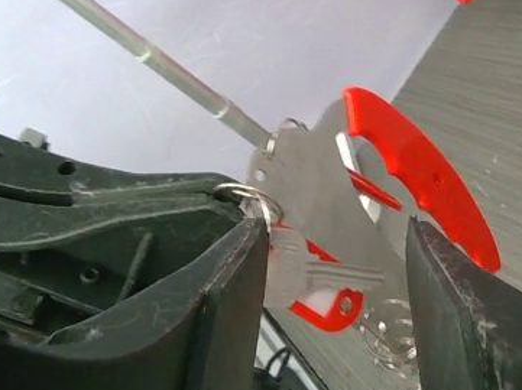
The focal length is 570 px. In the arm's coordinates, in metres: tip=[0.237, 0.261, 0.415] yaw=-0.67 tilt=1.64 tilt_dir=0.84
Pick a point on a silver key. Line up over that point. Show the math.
Silver key: at (324, 198)
Where the gripper would land: right of the image
Offset right in the image ~ -0.019 m
Offset up in the image ~ 0.034 m
Image right, in the arm's axes = (cos(yaw), sin(yaw)) = (cos(-0.67), sin(-0.67)) = (0.784, -0.621)
Image up, in the arm's axes = (-sin(yaw), cos(yaw)) = (0.621, 0.784)
Move = offset right * image right + offset up * image up = -0.019 * (0.784, -0.621) + 0.034 * (0.621, 0.784) = (0.006, 0.038) m
Goal = tip + move = (0.237, 0.261) + (0.006, 0.038) = (0.243, 0.299) m
Distance to move = sqrt(0.006**2 + 0.038**2) = 0.038 m
Lined up before the move (within 0.02 m)? 0.038 >= 0.02, so no
